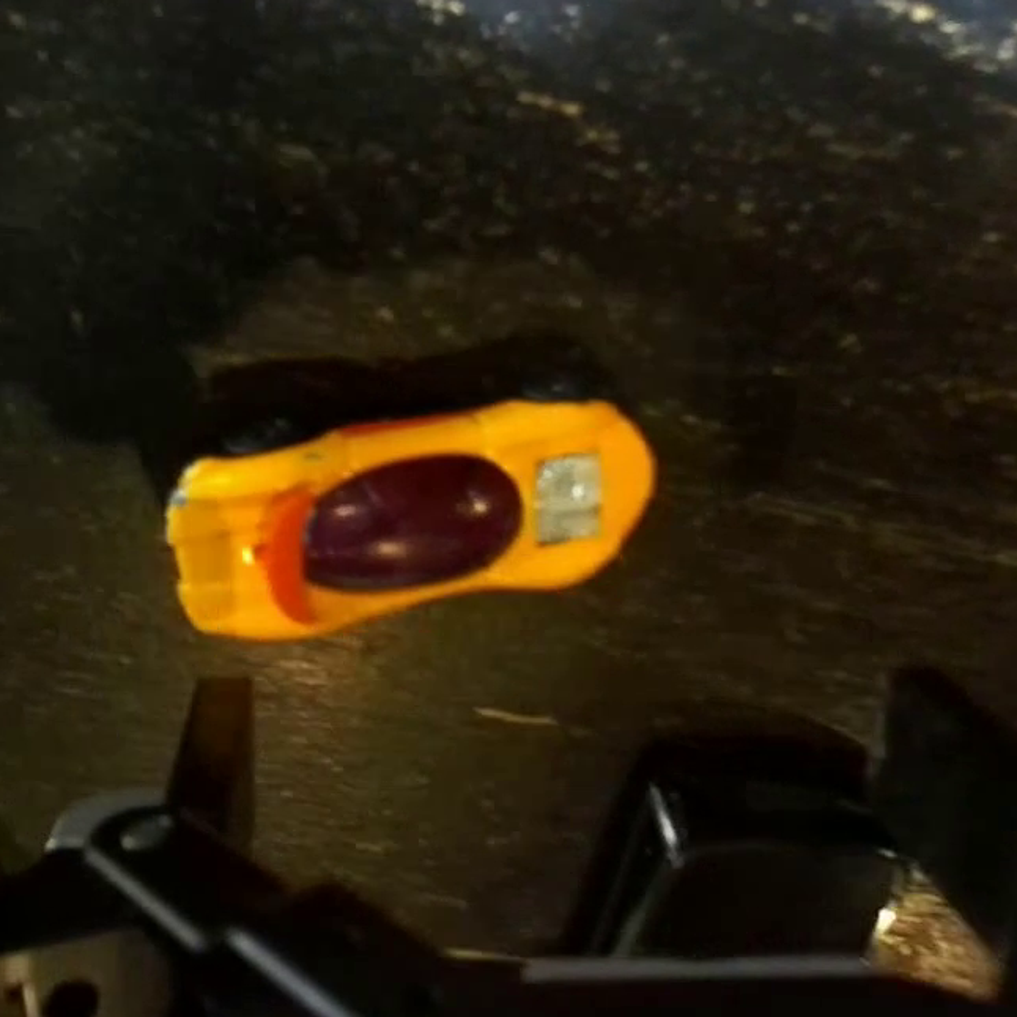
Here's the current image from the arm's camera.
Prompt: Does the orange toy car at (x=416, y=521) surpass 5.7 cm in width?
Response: No.

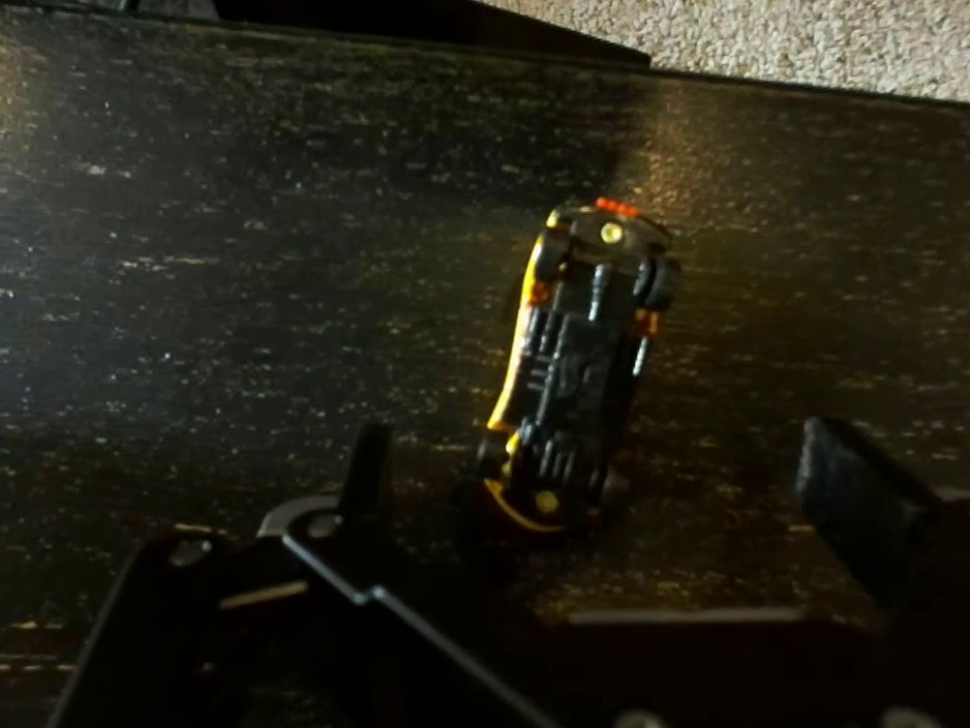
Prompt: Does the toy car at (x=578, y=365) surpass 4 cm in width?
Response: No.

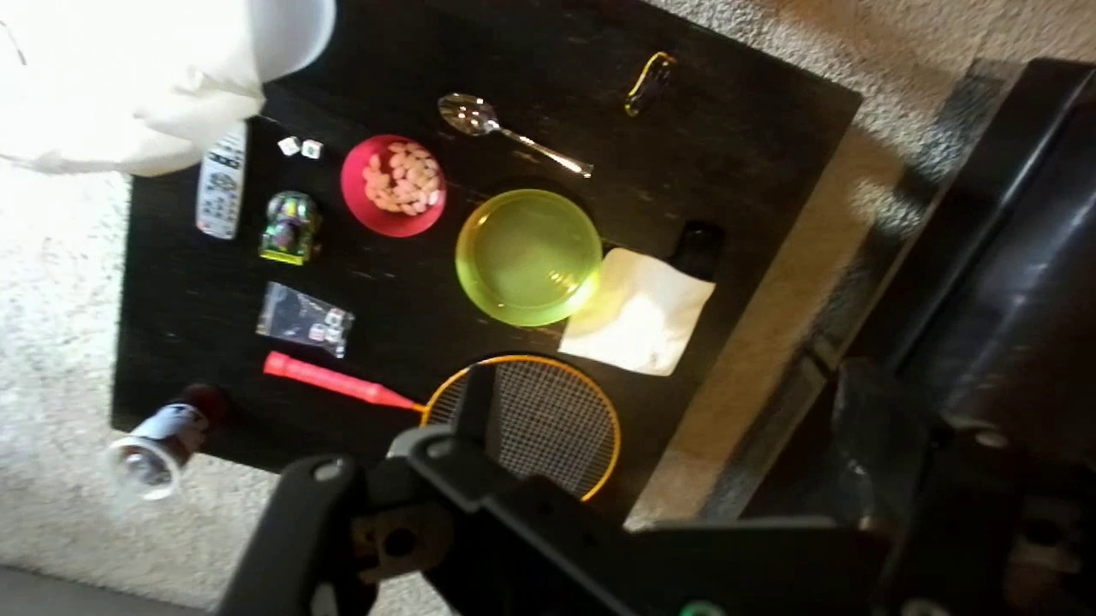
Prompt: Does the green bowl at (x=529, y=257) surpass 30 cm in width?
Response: No.

